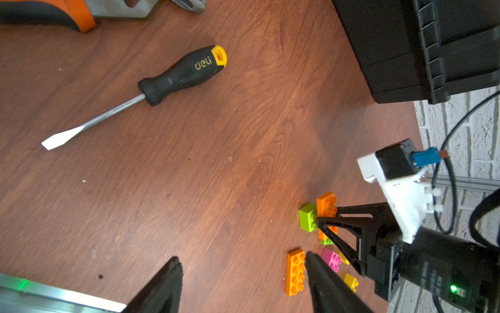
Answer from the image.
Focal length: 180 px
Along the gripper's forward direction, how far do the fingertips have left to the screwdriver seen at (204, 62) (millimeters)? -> 125 millimeters
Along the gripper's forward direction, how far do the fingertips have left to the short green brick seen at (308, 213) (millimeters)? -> 152 millimeters
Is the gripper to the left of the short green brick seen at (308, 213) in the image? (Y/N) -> Y
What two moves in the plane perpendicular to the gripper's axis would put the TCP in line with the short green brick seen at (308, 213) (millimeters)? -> right: 99 millimeters / down: 111 millimeters
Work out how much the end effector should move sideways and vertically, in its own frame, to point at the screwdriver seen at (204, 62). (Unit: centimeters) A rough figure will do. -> left: 4 centimeters / up: 9 centimeters
